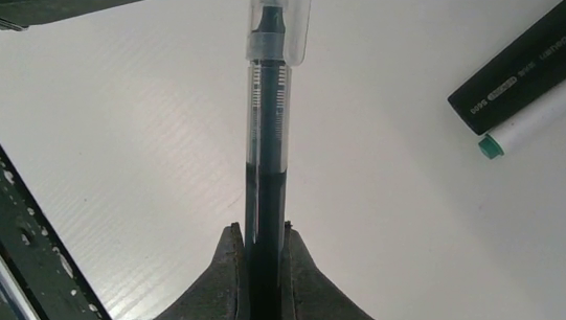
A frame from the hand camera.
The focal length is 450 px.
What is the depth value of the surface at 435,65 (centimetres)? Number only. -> 22.8
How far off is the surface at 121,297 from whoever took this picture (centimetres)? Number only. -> 29.1
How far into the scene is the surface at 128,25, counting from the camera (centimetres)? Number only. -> 27.8
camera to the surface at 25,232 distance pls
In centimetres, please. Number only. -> 31.0
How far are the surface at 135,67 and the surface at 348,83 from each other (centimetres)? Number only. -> 13.2
